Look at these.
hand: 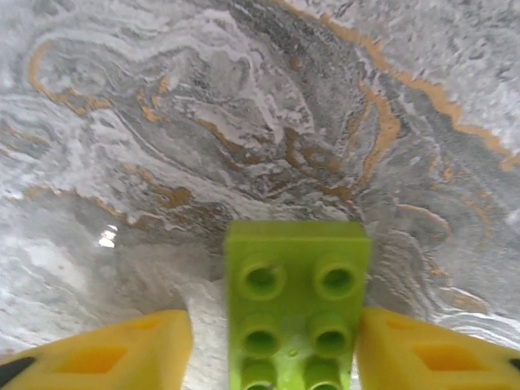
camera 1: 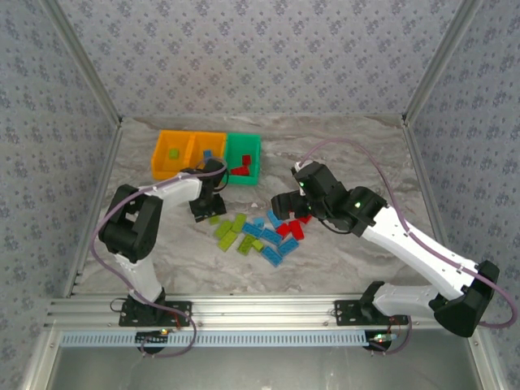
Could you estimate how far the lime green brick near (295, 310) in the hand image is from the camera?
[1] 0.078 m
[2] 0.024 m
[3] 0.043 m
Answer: 1
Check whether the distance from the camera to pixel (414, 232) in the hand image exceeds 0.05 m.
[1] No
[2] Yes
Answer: 2
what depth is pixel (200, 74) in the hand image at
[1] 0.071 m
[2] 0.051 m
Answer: 1
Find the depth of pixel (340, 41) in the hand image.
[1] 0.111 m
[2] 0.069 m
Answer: 2
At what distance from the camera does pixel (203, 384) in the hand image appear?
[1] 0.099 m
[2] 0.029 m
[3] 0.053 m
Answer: 1
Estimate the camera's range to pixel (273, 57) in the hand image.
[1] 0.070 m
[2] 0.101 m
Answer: 1
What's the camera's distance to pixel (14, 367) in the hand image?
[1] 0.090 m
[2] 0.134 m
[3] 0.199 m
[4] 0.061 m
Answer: 4
